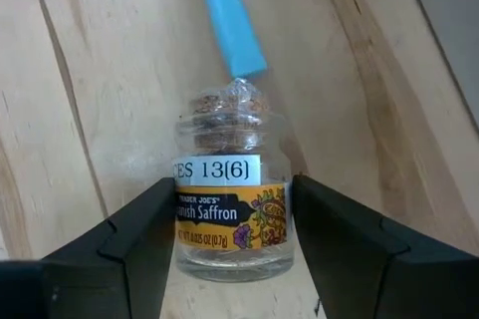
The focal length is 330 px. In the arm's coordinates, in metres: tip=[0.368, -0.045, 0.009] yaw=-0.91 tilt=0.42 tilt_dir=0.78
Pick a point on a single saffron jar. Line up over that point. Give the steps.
Single saffron jar: at (226, 206)
Spot straight below the gripper: (241, 194)
Error right in the picture ≈ -0.005 m
Error up in the picture ≈ -0.002 m
Picture right, in the arm's axes = (cos(yaw), sin(yaw)) = (cos(-0.91), sin(-0.91)) = (0.614, -0.790)
Picture up, in the arm's axes = (-sin(yaw), cos(yaw)) = (0.790, 0.614)
Move = error right × picture right + error up × picture up = -0.005 × (0.614, -0.790) + (-0.002) × (0.790, 0.614) = (-0.005, 0.003) m
Target = tip + move = (0.368, -0.045) + (-0.005, 0.003) = (0.363, -0.042) m
Length of the move = √((-0.005)² + 0.003²) = 0.006 m
Lined up before the move (within 0.02 m)? 0.006 < 0.02, so yes
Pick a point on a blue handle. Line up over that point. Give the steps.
Blue handle: at (230, 16)
Spot straight below the gripper: (241, 194)
Error right in the picture ≈ -0.004 m
Error up in the picture ≈ 0.065 m
Picture right, in the arm's axes = (cos(yaw), sin(yaw)) = (cos(-0.91), sin(-0.91)) = (0.614, -0.790)
Picture up, in the arm's axes = (-sin(yaw), cos(yaw)) = (0.790, 0.614)
Move = error right × picture right + error up × picture up = -0.004 × (0.614, -0.790) + 0.065 × (0.790, 0.614) = (0.049, 0.043) m
Target = tip + move = (0.368, -0.045) + (0.049, 0.043) = (0.417, -0.002) m
Length of the move = √(0.049² + 0.043²) = 0.065 m
Lined up before the move (within 0.02 m)? 0.065 ≥ 0.02, so no
